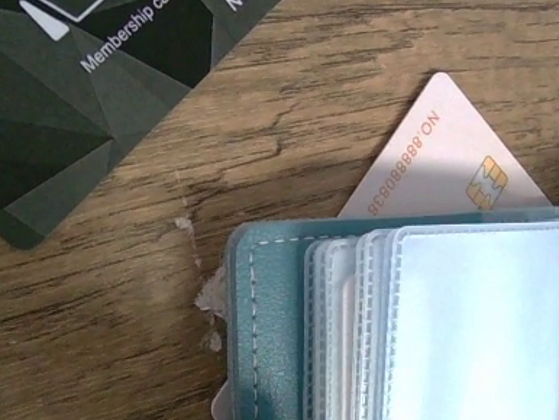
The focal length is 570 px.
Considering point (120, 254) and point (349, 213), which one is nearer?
point (120, 254)

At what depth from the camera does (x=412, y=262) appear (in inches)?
3.79

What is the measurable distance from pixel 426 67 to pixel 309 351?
2.61 inches

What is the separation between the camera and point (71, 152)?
90mm

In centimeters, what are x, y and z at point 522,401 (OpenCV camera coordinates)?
(4.8, 3.8, 11.2)

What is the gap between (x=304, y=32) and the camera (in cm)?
11.1

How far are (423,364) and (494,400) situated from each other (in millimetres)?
21

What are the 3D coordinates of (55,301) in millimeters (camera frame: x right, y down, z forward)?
(-36, 15, 88)

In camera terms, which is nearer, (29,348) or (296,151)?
(29,348)

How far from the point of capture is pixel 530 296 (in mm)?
111

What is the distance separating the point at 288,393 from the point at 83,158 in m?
0.052

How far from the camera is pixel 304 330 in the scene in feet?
0.320

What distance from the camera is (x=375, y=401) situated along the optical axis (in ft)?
0.316

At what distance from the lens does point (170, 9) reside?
9.8cm

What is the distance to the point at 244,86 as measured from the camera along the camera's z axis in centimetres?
10.5

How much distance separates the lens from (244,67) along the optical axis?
105 mm

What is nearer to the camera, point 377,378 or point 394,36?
point 377,378

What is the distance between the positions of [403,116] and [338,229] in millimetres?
35

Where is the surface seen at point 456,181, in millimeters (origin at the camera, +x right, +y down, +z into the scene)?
(39, -6, 126)

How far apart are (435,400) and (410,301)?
2.0 centimetres

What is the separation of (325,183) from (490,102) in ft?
0.158
